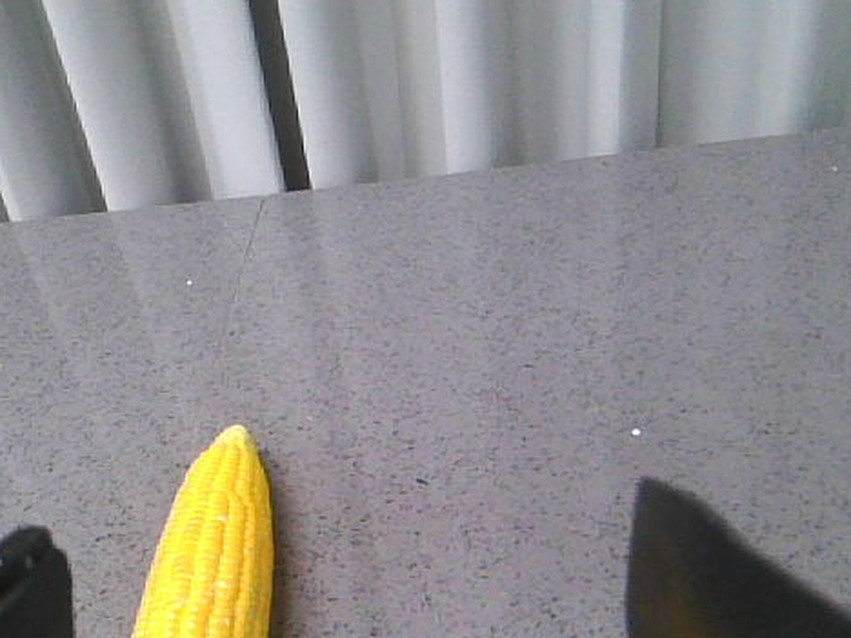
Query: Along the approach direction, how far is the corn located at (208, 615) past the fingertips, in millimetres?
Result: Estimated 164mm.
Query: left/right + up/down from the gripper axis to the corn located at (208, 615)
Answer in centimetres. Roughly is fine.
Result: The gripper should go 5cm to the left and 13cm down.
